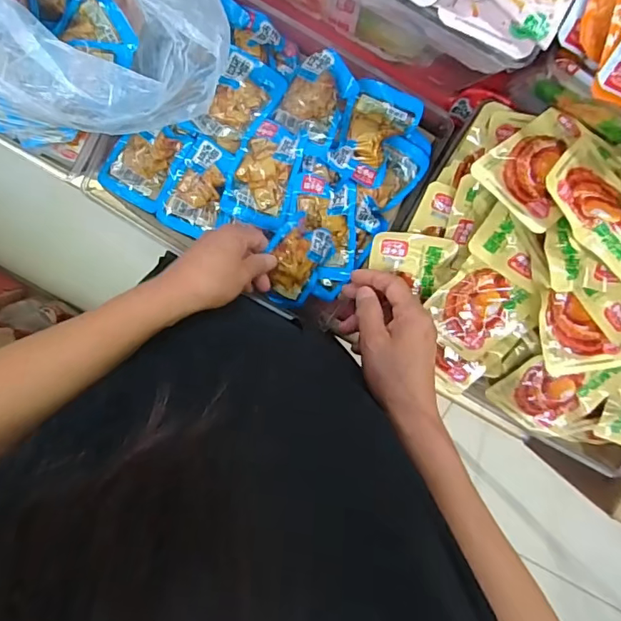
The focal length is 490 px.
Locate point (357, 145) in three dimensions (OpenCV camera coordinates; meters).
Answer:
(0.041, -0.159, 0.461)

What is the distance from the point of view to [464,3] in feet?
1.168

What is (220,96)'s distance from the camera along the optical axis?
17.62 inches

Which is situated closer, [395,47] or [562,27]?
[562,27]

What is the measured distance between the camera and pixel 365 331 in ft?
1.387

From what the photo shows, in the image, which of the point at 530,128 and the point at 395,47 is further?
the point at 395,47

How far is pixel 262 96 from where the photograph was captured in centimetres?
45.7

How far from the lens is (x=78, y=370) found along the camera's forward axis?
34.1 centimetres

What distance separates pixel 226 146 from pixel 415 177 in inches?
7.47

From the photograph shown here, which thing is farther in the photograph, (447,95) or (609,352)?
(447,95)

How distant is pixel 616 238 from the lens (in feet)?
1.338

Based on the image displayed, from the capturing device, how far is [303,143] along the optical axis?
0.475m

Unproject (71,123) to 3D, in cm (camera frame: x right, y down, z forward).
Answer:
(-19.8, -15.5, 36.1)

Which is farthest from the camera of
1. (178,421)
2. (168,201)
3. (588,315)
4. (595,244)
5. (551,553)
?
(551,553)

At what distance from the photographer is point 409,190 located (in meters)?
0.497

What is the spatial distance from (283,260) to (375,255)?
88mm

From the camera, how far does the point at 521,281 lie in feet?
1.483

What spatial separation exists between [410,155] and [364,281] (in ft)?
0.446

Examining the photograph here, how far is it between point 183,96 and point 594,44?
0.313 meters

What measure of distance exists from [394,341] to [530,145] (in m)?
0.197

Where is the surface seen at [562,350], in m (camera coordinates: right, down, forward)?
(0.200, 0.027, 0.447)

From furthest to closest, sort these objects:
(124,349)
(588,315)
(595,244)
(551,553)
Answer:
(551,553), (588,315), (595,244), (124,349)

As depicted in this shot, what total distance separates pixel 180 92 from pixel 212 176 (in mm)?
96
